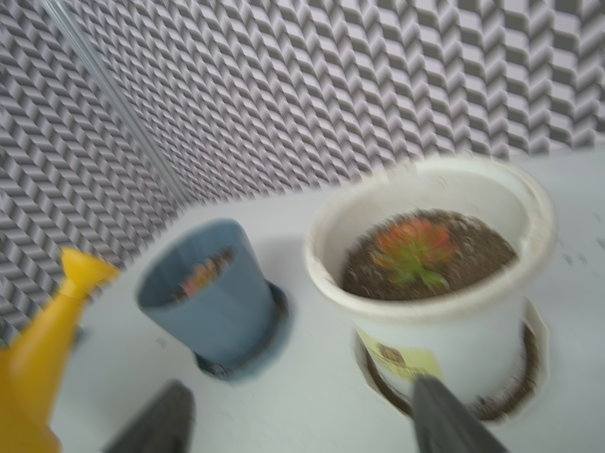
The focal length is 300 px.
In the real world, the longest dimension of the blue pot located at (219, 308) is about 18.6 cm.
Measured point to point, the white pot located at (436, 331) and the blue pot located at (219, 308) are 19.8 cm apart.
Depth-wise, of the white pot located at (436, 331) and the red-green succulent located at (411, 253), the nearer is the white pot.
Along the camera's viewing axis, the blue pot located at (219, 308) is 29.9 cm out.
